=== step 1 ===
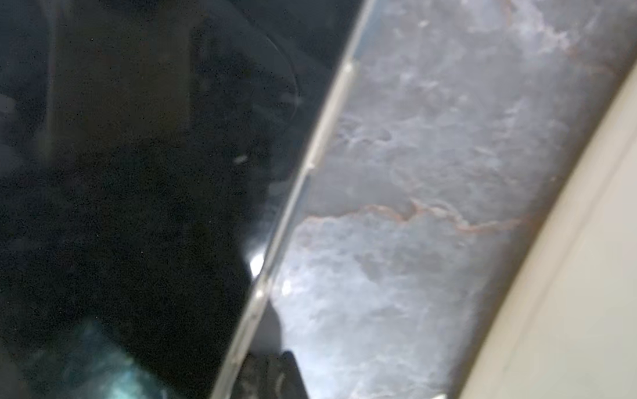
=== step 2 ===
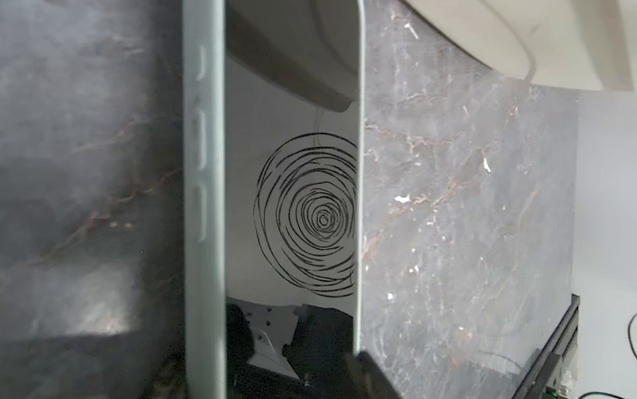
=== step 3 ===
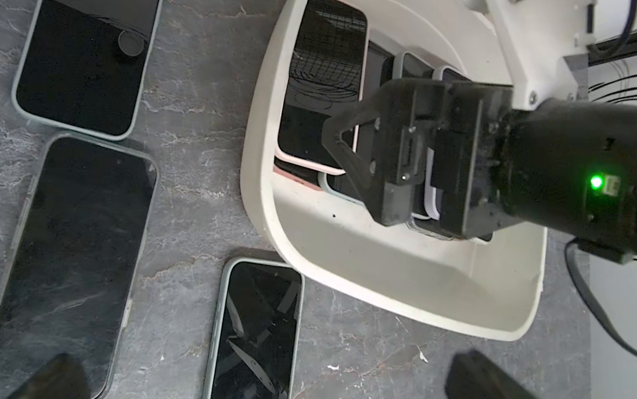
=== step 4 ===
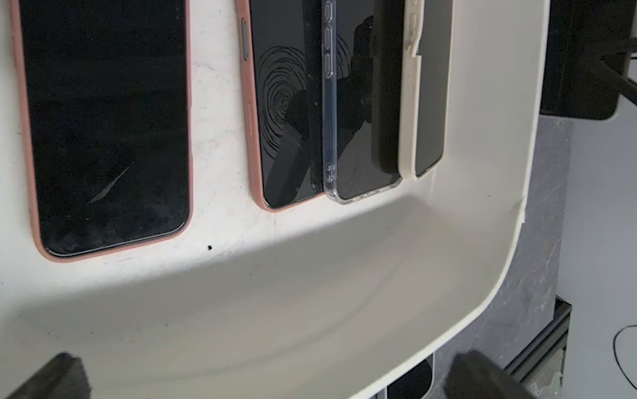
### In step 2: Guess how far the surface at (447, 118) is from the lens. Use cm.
22.6 centimetres

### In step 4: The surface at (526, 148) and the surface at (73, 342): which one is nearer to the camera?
the surface at (73, 342)

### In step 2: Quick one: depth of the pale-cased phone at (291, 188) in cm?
11.5 centimetres

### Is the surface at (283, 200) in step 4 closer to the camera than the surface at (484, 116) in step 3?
no

